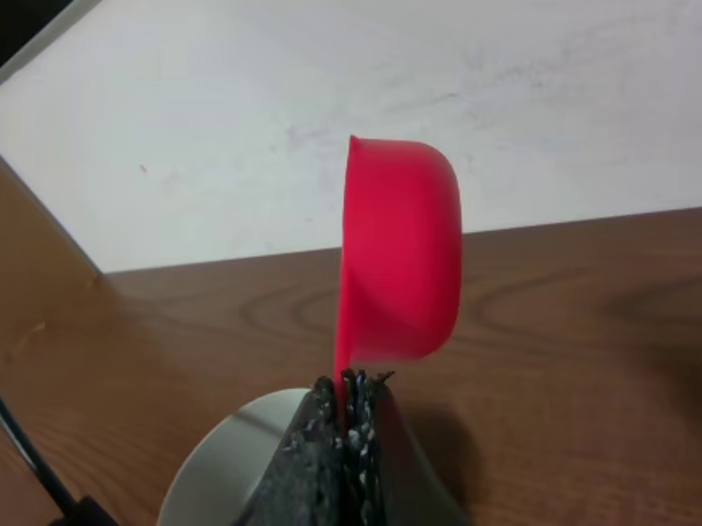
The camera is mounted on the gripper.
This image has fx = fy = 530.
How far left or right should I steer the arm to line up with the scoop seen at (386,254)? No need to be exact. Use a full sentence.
Laterally, the scoop seen at (386,254) lies away from the gripper tips by 1 cm right.

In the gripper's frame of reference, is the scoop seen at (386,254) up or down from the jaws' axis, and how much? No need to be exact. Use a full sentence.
The gripper's vertical error to the scoop seen at (386,254), expressed in its own frame, is 3 cm up.

